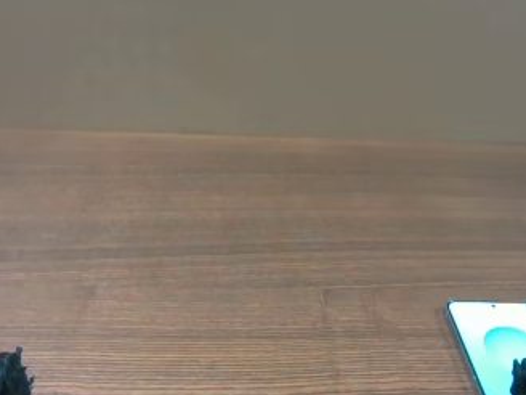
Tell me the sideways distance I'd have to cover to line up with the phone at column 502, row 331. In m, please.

Right 0.151 m.

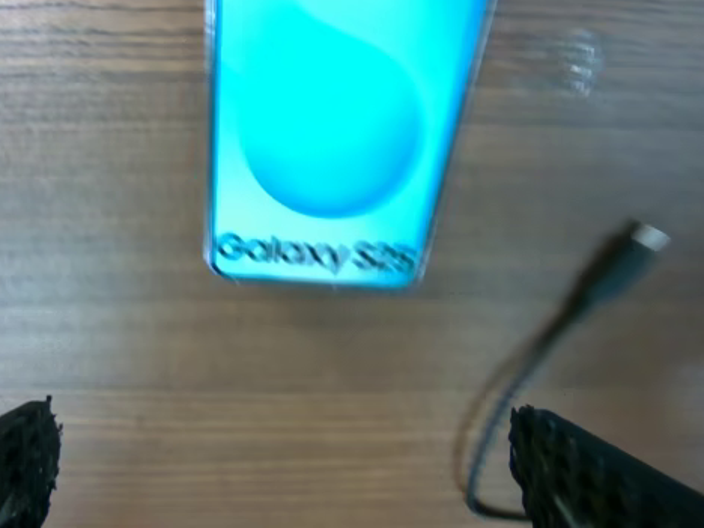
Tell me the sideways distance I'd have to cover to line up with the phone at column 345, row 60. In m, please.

Right 0.014 m.

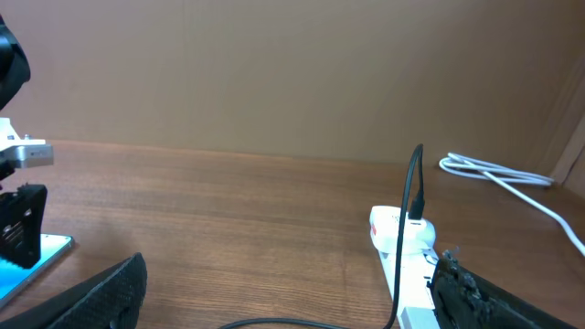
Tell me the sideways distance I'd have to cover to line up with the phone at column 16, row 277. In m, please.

Left 0.281 m.

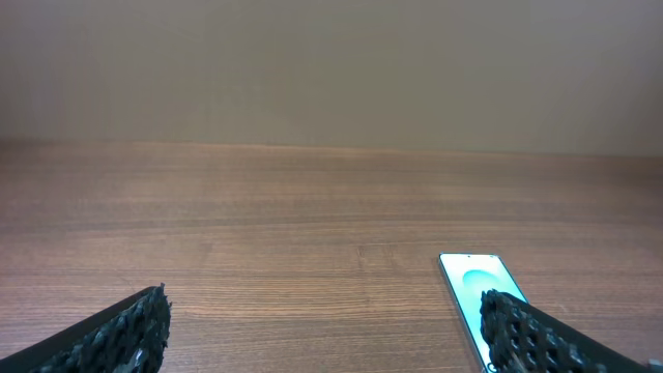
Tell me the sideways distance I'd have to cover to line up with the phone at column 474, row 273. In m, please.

Right 0.151 m.

